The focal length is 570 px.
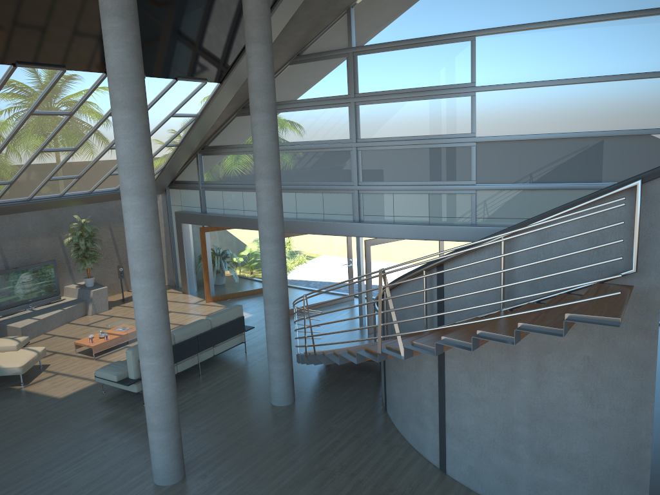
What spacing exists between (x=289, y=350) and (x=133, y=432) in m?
2.50

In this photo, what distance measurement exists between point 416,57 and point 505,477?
7.66 m

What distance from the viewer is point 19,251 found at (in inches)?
539

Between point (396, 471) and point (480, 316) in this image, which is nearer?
point (480, 316)

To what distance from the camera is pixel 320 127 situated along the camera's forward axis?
12.2 m

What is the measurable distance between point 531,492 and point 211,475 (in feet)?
12.2

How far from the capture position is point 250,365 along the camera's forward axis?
34.3 feet

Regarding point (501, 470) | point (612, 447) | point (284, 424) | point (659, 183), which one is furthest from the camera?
point (284, 424)

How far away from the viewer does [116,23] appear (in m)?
5.88

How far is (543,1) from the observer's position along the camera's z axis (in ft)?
31.7

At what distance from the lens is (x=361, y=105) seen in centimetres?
1155

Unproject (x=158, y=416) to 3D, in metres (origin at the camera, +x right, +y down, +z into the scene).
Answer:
(-2.00, 1.97, 6.67)

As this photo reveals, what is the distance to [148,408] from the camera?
668cm

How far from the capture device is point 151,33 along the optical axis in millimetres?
8916

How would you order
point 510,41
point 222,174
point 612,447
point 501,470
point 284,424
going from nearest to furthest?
point 612,447 < point 501,470 < point 284,424 < point 510,41 < point 222,174

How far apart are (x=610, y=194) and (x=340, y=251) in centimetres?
945

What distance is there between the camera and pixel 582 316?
13.4 feet

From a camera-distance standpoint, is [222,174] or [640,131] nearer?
[640,131]

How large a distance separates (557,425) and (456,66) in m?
7.04

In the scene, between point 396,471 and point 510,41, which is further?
point 510,41

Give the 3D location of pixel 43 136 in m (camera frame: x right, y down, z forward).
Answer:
(-5.19, -2.00, 10.36)

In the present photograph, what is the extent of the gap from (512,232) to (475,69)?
276 inches

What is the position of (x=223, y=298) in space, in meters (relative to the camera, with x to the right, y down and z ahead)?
(-2.78, 1.33, 14.98)
